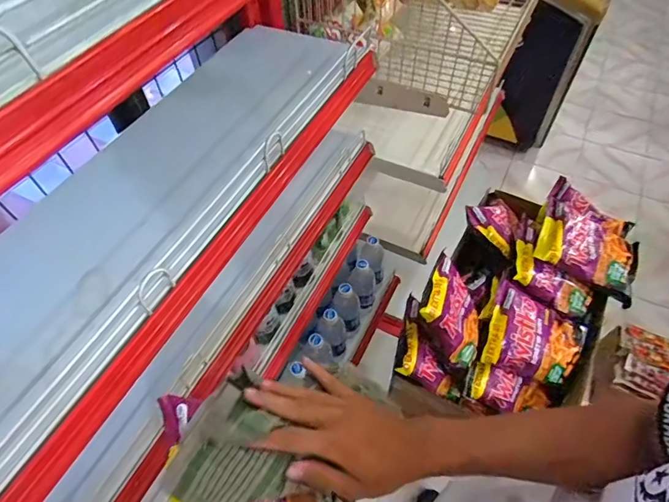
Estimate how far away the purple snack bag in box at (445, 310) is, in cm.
71.2
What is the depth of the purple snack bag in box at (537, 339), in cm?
75.4
